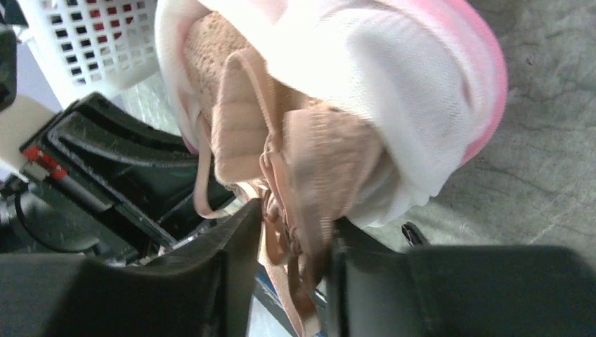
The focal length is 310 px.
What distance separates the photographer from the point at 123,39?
0.271m

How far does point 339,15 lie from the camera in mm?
86

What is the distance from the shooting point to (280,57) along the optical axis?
0.095 metres

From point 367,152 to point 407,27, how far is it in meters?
0.036

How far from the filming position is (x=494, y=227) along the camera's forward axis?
0.124 metres

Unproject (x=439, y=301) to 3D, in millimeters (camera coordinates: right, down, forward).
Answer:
(14, 13, 30)

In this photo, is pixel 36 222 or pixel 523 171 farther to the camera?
pixel 36 222

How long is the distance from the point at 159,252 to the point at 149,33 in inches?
8.35

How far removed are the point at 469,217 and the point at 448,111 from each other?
66mm

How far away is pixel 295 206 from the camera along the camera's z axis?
0.104m

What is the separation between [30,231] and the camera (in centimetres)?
17.9

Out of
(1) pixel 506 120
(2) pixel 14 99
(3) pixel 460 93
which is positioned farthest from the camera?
(2) pixel 14 99

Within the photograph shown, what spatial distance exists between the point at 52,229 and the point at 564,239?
25.4 centimetres

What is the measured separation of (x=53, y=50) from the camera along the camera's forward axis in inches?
8.98

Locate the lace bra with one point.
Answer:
[318,158]

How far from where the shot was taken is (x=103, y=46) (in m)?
0.260

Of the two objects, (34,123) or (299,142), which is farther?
(34,123)

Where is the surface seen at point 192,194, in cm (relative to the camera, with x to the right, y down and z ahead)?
(-7.3, 1.8, 20.1)
